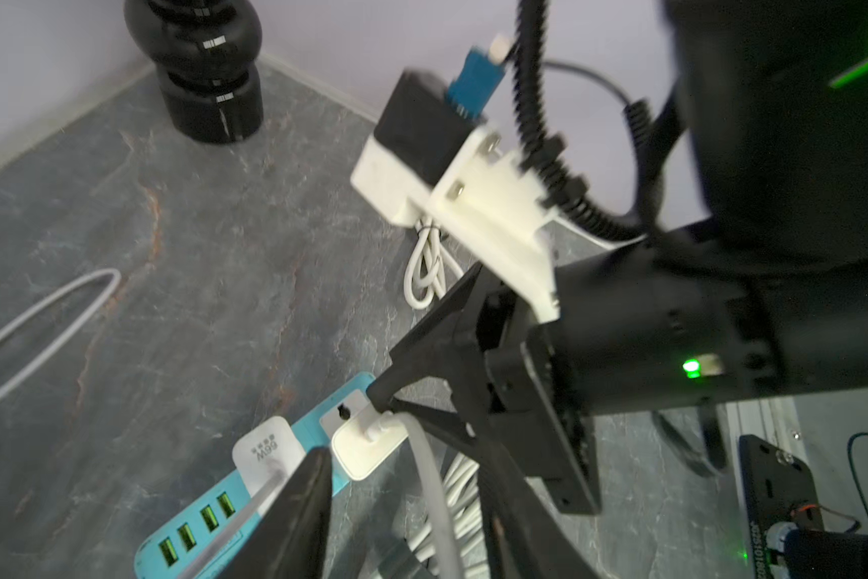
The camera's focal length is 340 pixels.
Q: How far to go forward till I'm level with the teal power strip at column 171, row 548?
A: Around 4 cm to go.
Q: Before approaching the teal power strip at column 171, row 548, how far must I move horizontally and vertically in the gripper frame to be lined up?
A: Move 12 cm left and 12 cm down.
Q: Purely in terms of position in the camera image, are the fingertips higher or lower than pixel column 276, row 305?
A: In the camera image, the fingertips appear lower than pixel column 276, row 305.
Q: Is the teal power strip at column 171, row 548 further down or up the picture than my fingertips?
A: The teal power strip at column 171, row 548 is further down in the picture.
